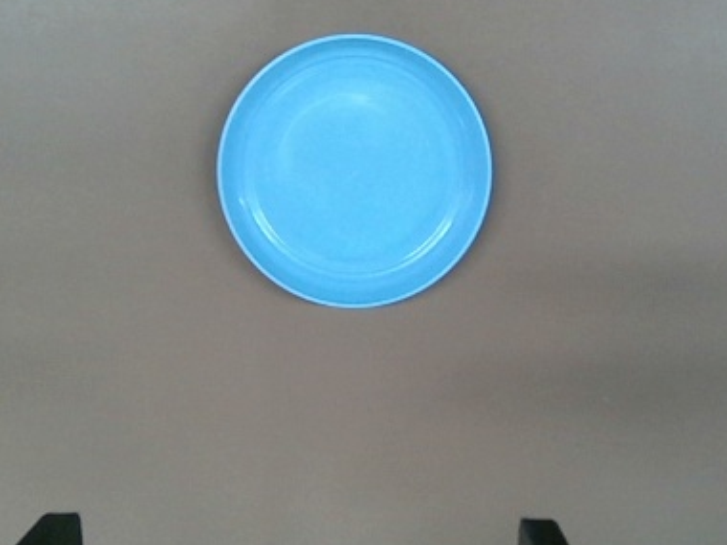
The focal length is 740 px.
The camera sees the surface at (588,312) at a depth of 582 millimetres.
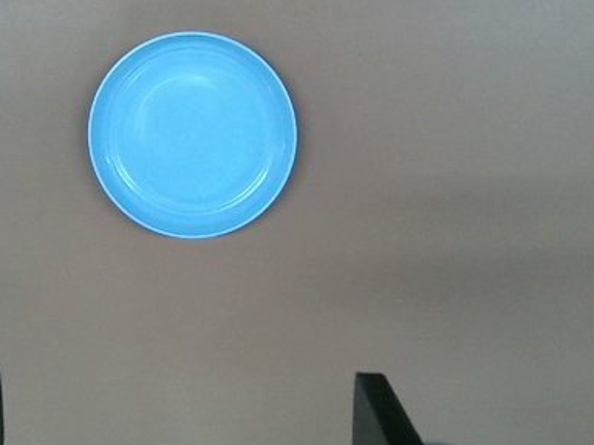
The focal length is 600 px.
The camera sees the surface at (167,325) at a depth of 626 millimetres.
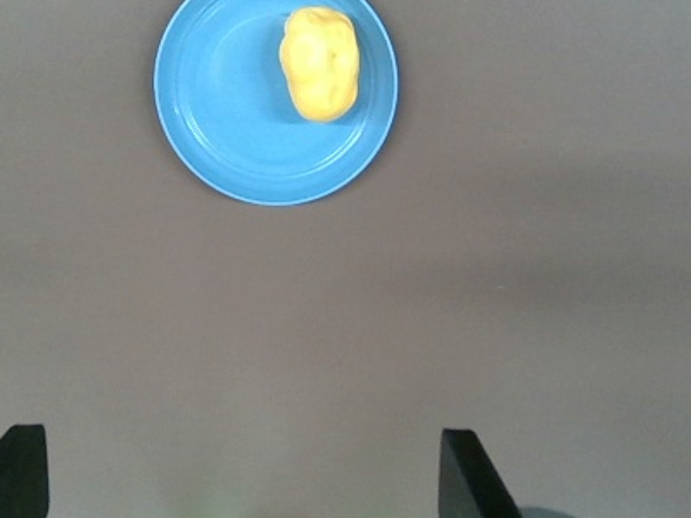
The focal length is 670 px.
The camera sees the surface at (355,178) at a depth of 584 millimetres.
